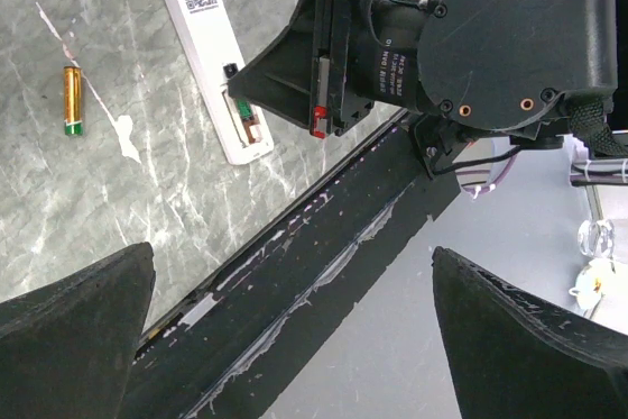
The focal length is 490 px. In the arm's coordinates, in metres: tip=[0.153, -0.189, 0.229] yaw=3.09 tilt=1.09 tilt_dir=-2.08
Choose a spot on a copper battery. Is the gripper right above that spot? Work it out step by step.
Copper battery: pixel (72, 72)
Going straight down, the gripper lands at: (83, 232)
Error right in the image ≈ -0.014 m
Error up in the image ≈ 0.100 m
Image right, in the arm's axes = (cos(yaw), sin(yaw)) = (cos(3.09), sin(3.09)) = (-0.999, 0.052)
Image up, in the arm's axes = (-sin(yaw), cos(yaw)) = (-0.052, -0.999)
Move = error right × image right + error up × image up = -0.014 × (-0.999, 0.052) + 0.100 × (-0.052, -0.999) = (0.009, -0.101) m
New position = tip + move = (0.153, -0.189) + (0.009, -0.101) = (0.162, -0.290) m
Length of the move = √(0.009² + (-0.101)²) = 0.101 m
Lined up (within 0.02 m)? 0.101 ≥ 0.02, so no
